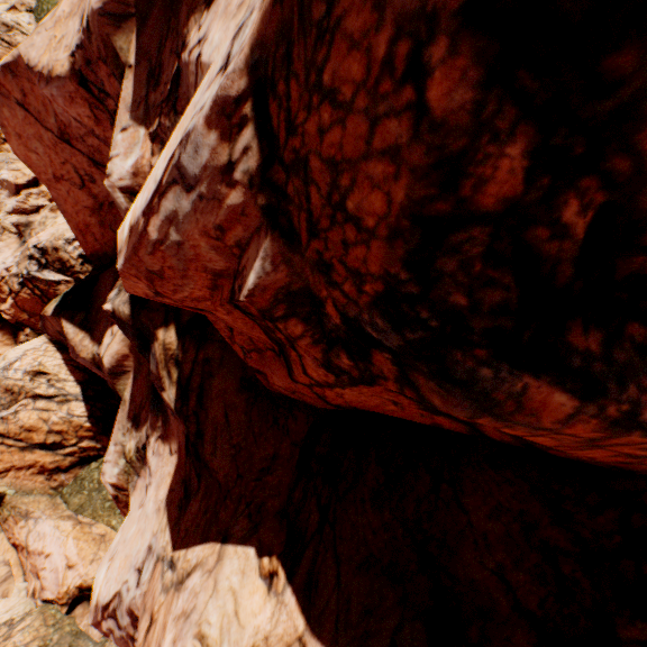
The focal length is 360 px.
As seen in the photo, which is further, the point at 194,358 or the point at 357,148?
the point at 194,358

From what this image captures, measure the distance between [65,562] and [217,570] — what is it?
20.2 metres

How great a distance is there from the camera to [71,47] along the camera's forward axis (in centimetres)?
1506

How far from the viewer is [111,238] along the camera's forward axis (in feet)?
86.4

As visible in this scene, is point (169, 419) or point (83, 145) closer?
point (169, 419)

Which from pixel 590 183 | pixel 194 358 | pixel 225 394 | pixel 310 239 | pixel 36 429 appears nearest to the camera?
pixel 590 183

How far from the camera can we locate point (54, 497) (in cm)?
2656

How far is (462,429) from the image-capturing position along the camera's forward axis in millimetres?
7103

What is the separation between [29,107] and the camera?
1998 cm

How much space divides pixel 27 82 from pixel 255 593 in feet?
84.4

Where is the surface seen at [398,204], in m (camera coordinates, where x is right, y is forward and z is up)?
(0.74, 3.49, 1.17)

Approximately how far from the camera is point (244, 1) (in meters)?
6.68

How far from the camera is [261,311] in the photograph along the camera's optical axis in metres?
6.14

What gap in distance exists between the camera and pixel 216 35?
7.47 metres

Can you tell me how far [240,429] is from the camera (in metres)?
11.4

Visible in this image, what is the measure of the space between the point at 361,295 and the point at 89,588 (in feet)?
91.2

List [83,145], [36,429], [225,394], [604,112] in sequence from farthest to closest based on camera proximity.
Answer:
[36,429] > [83,145] > [225,394] > [604,112]

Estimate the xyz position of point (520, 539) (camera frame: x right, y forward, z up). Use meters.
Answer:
(3.70, 6.80, -4.04)

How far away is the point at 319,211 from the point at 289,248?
1.03 metres

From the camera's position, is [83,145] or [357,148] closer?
[357,148]

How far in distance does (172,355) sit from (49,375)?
20265 millimetres

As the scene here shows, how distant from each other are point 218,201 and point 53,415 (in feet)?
92.9

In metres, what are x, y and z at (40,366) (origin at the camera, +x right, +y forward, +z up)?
(-21.14, 27.45, -3.20)
